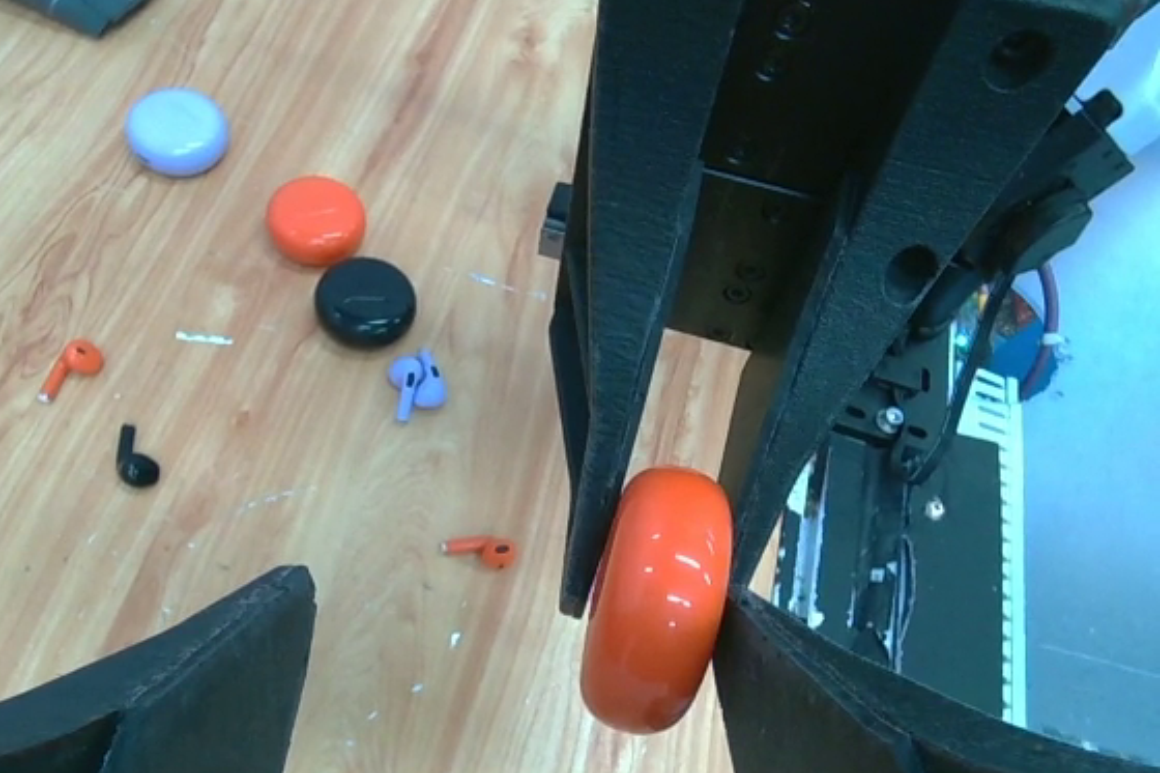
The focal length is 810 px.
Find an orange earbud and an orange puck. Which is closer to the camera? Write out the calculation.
Orange earbud: at (79, 359), depth: about 36.2 cm
Orange puck: at (315, 214), depth: about 40.2 cm
Comparison: 36.2 < 40.2
Answer: orange earbud
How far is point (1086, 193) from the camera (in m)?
0.35
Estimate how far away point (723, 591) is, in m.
0.13
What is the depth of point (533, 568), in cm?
36.8
